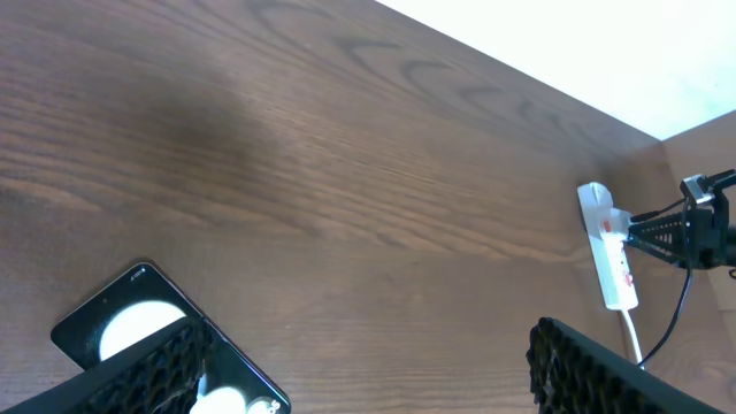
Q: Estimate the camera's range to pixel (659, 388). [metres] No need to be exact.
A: Maybe 0.06 metres.
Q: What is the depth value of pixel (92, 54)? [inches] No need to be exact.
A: That's 12 inches.
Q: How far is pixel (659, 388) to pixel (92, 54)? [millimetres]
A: Around 402 millimetres.
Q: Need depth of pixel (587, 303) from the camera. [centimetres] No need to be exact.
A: 55 centimetres from the camera.
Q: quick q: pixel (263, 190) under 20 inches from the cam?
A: yep
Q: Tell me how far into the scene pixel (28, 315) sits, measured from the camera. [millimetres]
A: It's 237 millimetres away.
